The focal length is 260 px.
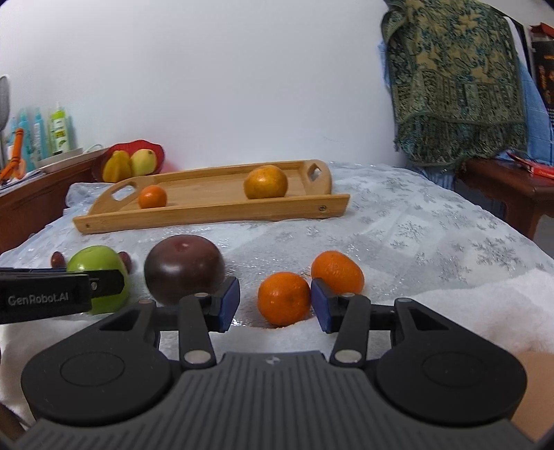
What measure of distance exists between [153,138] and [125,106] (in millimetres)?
164

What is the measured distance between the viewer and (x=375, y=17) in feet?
1.906

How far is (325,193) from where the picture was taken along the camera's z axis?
295 mm

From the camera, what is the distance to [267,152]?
0.767 m

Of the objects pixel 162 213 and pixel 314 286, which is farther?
pixel 162 213

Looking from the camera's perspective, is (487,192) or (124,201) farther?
(487,192)

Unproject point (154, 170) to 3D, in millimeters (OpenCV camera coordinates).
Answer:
(-313, -131, 613)

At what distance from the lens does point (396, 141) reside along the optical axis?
66.2 cm

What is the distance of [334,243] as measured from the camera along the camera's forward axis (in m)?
0.244

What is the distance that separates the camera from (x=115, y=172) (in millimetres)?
543

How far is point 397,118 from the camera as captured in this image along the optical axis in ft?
2.183

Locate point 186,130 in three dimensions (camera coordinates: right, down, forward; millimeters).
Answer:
(-275, -284, 739)

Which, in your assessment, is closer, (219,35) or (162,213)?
(162,213)

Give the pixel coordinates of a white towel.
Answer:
(467, 305)

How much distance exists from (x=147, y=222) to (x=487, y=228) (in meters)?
0.440

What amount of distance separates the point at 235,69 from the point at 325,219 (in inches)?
24.24

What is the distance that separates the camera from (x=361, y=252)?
8.91 inches

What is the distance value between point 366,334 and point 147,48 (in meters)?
0.925

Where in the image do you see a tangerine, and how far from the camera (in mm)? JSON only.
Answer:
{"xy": [283, 299], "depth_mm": 147}
